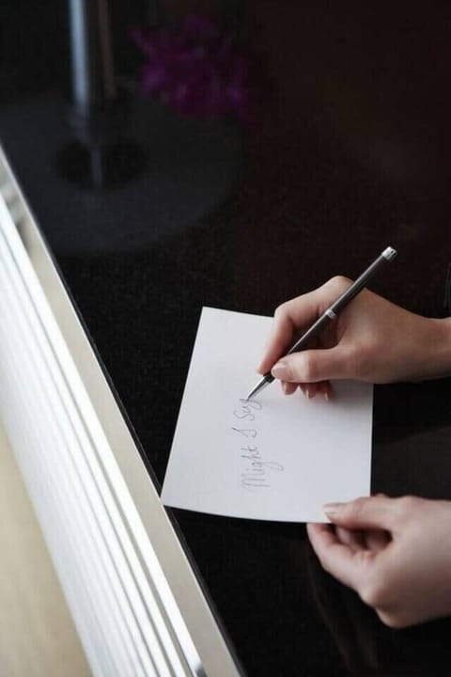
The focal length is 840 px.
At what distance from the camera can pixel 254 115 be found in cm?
104

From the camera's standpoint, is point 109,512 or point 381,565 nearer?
point 381,565

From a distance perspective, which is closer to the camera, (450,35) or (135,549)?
(135,549)

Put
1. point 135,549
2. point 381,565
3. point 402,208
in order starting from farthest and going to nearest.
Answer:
point 402,208 → point 135,549 → point 381,565

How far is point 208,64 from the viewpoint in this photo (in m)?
1.10

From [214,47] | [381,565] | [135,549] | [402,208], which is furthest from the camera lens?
[214,47]

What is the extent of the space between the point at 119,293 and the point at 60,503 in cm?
32

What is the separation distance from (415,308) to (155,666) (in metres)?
0.43

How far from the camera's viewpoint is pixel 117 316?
834 millimetres

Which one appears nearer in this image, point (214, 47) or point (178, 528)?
point (178, 528)

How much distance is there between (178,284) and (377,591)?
1.25 feet

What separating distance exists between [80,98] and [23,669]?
79 cm

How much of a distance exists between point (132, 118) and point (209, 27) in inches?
7.7

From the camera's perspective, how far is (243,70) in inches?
43.0

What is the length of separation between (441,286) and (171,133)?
381 millimetres

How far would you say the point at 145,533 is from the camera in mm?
727

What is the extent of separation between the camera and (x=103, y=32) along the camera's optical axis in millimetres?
1126

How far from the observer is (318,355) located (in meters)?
0.73

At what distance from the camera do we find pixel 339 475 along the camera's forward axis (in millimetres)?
714

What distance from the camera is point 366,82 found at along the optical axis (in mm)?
1066

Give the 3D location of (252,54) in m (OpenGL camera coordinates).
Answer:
(0.04, 0.38, -1.11)

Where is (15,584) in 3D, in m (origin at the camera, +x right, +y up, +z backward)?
(-0.31, -0.37, -1.25)

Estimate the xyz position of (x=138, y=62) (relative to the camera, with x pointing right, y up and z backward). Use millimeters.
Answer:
(-114, 362, -1103)
